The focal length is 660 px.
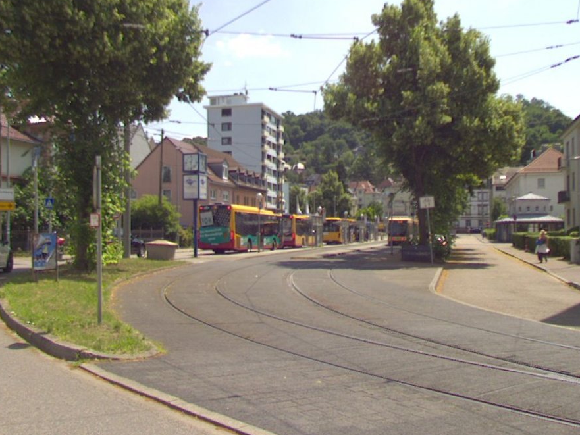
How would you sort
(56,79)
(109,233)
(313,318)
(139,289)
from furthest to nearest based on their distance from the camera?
(109,233) → (56,79) → (139,289) → (313,318)

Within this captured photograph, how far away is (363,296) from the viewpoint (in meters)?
15.3

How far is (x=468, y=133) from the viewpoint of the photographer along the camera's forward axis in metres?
30.8

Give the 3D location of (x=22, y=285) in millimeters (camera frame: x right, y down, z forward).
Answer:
(-5843, 1446, 14201)

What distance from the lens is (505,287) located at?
1849 centimetres

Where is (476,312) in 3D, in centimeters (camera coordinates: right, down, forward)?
(343, 169, 1217)

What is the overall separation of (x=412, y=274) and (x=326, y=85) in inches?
628

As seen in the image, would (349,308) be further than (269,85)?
No

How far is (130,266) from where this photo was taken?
24295mm

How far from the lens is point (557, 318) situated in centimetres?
1154

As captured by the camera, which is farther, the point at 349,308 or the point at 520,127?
the point at 520,127

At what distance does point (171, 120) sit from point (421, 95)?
11876 mm

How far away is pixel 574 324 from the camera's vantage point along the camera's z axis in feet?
36.5

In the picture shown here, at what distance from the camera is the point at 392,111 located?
31.7 m

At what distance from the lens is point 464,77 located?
105 feet

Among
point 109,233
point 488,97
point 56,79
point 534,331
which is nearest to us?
point 534,331

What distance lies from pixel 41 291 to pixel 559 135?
56.2 metres

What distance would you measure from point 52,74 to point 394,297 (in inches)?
467

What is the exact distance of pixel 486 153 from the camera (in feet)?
120

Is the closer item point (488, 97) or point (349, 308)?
point (349, 308)

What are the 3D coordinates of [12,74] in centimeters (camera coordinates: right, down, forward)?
(-914, -457, 2144)

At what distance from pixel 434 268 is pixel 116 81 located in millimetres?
14067

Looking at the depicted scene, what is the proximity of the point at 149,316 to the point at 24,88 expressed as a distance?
49.5ft
